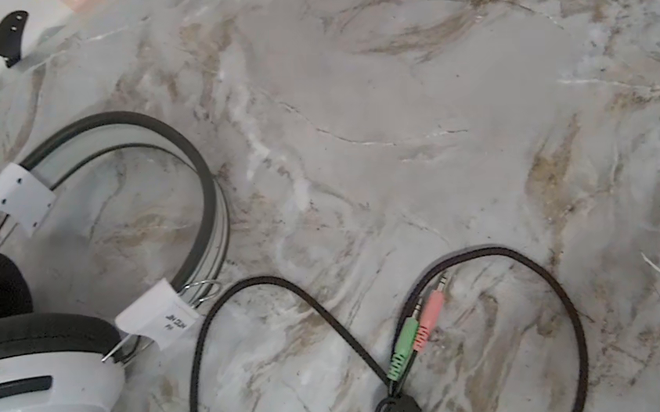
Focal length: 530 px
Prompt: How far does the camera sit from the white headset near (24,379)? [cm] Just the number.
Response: 26.6

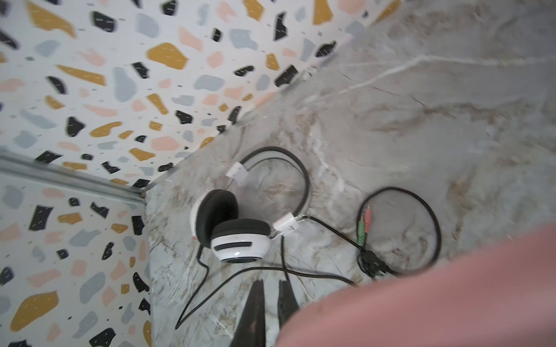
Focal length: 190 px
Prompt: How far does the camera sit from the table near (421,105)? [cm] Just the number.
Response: 31.8

